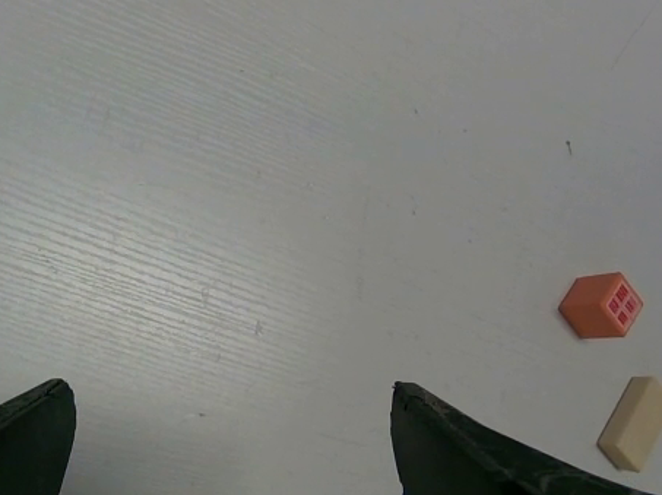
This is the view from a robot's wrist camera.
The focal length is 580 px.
### Quick check: is the brown block near (630,434) less than 0.07m wide?
A. No
B. Yes
B.

### Going from the brown block near (630,434) to the cube near (601,305), what are the camera-frame left/right, up/down and forward/back distances?
A. left 0.04m / up 0.08m / back 0.03m
B. right 0.04m / down 0.08m / back 0.03m
C. right 0.04m / up 0.08m / back 0.03m
D. left 0.04m / down 0.08m / back 0.03m
A.

